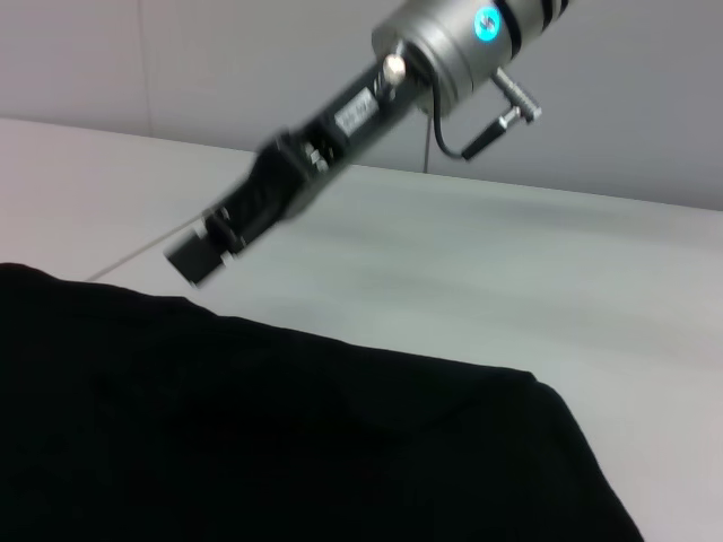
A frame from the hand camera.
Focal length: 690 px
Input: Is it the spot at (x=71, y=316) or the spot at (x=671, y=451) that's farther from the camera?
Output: The spot at (x=71, y=316).
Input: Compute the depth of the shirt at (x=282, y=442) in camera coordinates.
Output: 13.5 inches.
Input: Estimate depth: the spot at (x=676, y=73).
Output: 27.6 inches.
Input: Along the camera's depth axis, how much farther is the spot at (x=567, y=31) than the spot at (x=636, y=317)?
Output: 8.8 inches.
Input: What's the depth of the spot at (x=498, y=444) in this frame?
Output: 13.4 inches.
